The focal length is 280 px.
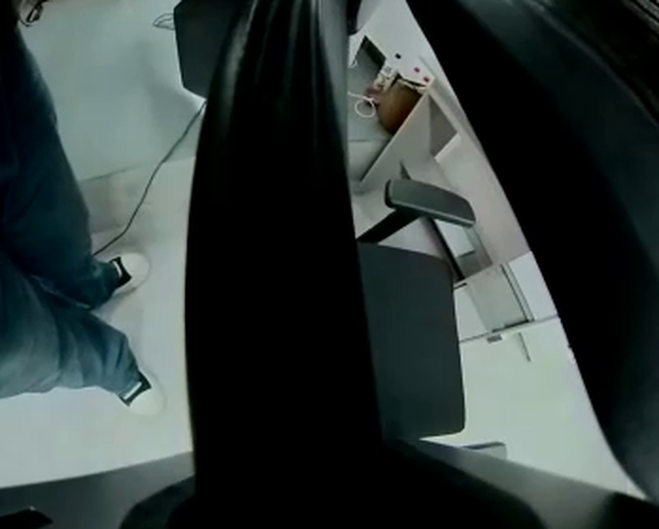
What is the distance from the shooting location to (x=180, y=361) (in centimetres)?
89.9

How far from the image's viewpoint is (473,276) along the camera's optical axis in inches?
37.53

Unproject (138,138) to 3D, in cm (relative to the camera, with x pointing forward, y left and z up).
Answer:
(85.3, 65.0, 44.8)

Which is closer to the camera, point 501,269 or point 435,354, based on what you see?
point 435,354

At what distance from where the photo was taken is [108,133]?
2.704 ft

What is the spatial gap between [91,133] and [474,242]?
1571 millimetres

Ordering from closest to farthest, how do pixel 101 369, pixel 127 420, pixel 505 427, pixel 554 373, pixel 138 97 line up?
1. pixel 101 369
2. pixel 127 420
3. pixel 138 97
4. pixel 505 427
5. pixel 554 373

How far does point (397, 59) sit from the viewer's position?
4.263 ft

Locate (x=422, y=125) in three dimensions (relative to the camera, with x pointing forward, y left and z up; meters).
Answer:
(1.095, -0.372, 0.570)

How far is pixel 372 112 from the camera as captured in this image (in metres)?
1.332

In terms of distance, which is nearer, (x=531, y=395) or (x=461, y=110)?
(x=461, y=110)

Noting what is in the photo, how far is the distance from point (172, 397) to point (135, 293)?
0.405m

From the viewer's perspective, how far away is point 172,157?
2.897ft

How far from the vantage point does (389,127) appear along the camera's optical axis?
128.8cm

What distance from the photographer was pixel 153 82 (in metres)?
0.951

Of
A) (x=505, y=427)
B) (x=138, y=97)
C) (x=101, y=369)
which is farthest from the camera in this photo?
(x=505, y=427)

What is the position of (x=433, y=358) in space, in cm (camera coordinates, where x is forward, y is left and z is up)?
(69.2, -27.2, -24.0)

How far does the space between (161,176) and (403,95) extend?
1.010 m

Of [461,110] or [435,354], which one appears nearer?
[435,354]

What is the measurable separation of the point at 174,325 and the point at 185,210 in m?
0.479

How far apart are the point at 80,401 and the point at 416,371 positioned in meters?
1.099

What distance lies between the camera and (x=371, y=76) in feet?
4.876

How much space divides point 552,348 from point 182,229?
202.0 cm
